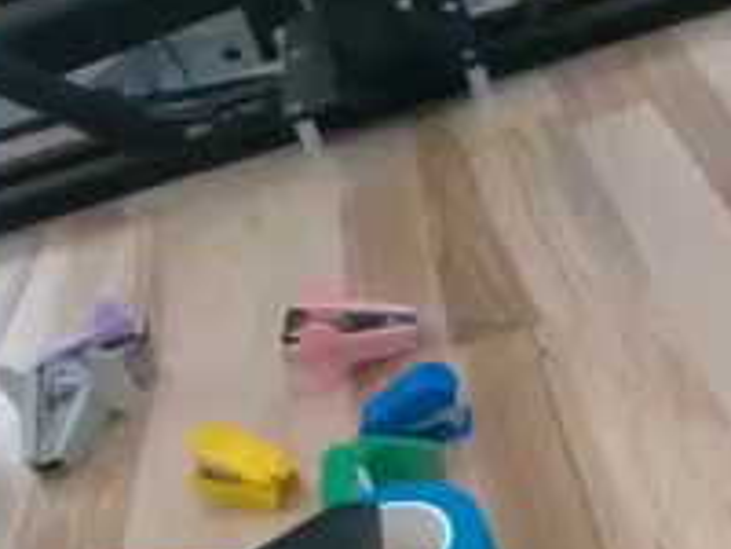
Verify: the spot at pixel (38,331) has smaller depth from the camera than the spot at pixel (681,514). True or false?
False.

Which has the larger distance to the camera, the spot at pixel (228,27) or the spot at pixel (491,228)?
spot at pixel (228,27)

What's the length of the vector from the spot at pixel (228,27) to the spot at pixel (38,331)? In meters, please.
0.457

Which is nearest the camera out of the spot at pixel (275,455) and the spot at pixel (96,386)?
spot at pixel (275,455)

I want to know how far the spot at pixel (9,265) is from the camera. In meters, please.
0.723

